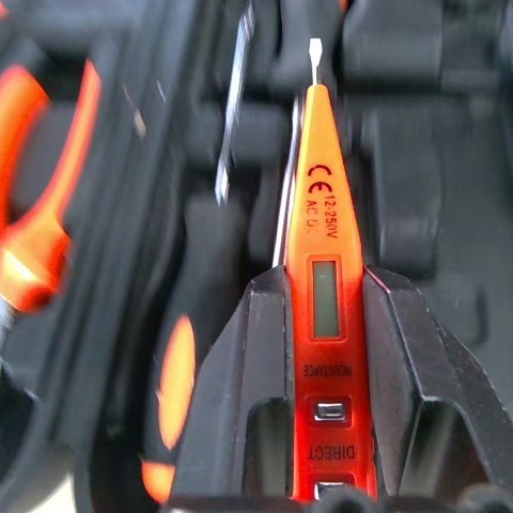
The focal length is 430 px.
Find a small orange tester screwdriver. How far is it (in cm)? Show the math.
Location: (317, 226)
Edge pixels: (322, 83), (333, 481)
Size in pixels = sqrt((333 - 322)^2 + (481 - 83)^2) = 398 px
Physical size ≈ 9.1 cm
Depth = focal length * physical size / size in pixels = 430 * 9.1 / 398 = 9.8 cm
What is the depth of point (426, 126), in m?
0.134
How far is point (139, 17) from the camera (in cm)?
16.2
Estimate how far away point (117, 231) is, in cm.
12.6
